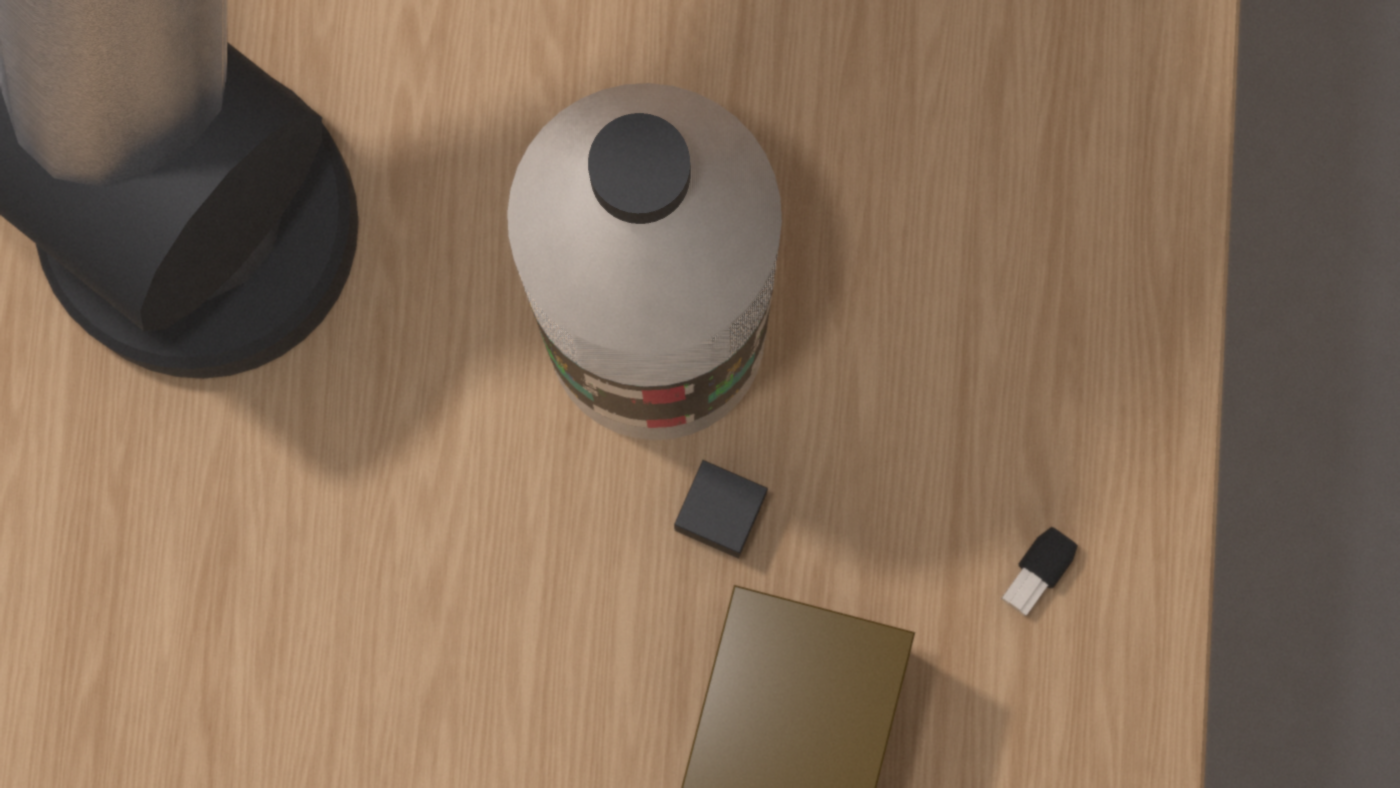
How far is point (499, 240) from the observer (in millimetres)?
1120

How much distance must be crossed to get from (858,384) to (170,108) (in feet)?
1.133

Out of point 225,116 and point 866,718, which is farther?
point 866,718

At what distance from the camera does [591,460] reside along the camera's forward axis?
1107mm

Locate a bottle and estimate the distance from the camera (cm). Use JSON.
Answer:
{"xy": [648, 255], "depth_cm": 83.8}

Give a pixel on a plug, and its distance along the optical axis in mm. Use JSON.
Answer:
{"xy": [1040, 569], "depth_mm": 1087}

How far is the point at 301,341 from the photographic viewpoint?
1.109 m

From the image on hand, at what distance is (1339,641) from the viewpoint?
5.806 ft

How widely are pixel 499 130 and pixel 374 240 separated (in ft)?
0.223

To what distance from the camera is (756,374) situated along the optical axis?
3.646 ft

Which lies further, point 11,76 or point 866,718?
point 866,718

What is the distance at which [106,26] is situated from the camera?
80.3cm

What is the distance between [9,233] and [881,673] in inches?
15.84

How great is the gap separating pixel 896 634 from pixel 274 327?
0.274 meters

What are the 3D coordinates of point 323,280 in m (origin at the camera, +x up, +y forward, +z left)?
(0.045, 1.083, 0.148)

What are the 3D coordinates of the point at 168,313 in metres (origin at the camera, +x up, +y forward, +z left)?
(0.028, 0.956, 0.184)

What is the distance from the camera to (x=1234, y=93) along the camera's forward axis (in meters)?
1.129

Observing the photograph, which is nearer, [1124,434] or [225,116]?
[225,116]

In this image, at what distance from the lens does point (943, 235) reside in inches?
44.08
